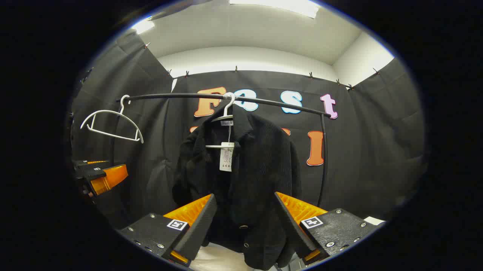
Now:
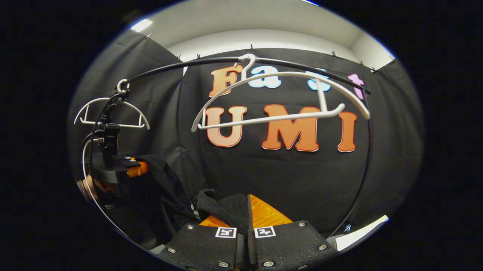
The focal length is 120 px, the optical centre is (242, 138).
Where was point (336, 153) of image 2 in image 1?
[305, 166]
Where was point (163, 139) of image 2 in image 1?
[151, 151]
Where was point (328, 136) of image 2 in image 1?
[298, 152]
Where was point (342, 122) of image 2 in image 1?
[311, 140]
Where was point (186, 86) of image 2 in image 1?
[173, 103]
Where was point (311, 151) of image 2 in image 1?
hidden
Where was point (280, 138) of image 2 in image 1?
hidden
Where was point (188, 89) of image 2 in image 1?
[175, 107]
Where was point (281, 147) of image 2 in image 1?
hidden
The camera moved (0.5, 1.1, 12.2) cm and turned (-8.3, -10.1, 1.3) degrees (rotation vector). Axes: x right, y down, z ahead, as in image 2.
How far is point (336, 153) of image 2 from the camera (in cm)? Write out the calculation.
In image 1: (305, 166)
Lens distortion: too large to triangulate
Depth ≈ 61.3 cm
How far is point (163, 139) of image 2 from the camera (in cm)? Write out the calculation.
In image 1: (151, 151)
Lens distortion: too large to triangulate
Depth ≈ 79.1 cm
